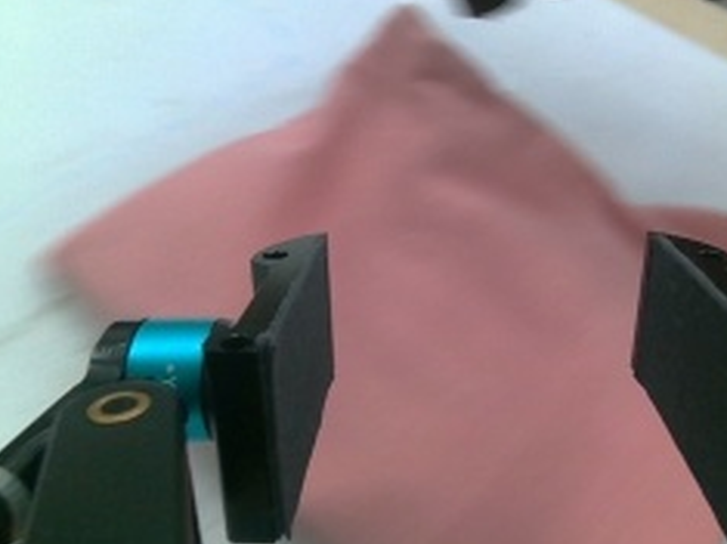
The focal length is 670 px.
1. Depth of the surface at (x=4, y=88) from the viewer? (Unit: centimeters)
26.0
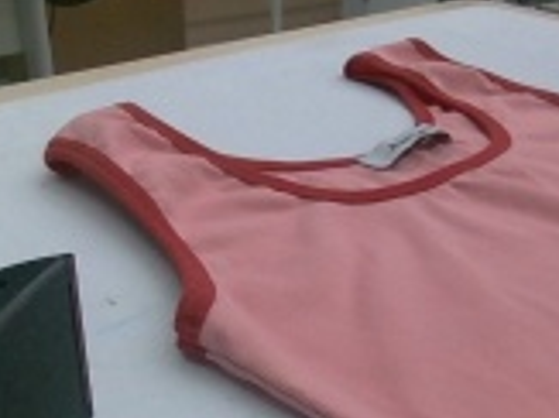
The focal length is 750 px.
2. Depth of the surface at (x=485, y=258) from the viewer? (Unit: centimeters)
26.8
